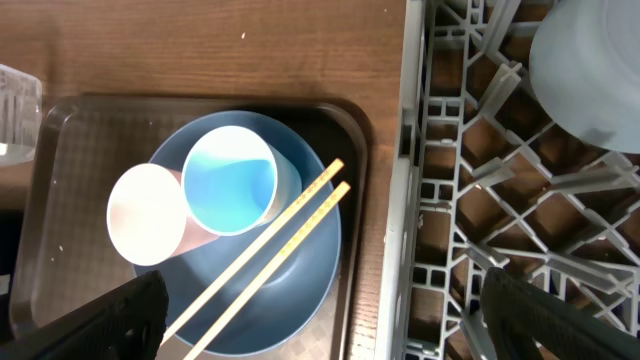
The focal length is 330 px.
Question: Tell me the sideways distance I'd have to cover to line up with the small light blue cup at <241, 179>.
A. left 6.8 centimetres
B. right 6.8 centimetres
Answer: A

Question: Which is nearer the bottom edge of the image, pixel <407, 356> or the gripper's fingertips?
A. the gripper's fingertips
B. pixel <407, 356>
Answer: B

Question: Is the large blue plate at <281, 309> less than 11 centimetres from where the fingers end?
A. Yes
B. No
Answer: B

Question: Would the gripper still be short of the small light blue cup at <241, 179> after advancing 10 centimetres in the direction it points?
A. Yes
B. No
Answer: A

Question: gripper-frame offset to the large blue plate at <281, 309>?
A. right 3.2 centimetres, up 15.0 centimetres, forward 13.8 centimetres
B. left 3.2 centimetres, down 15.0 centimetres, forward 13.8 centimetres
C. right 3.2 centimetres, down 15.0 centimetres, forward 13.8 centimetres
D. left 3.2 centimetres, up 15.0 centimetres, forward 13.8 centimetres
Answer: B

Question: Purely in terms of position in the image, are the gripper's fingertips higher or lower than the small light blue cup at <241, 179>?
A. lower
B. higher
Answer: A

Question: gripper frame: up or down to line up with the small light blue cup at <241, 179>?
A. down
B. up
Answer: A

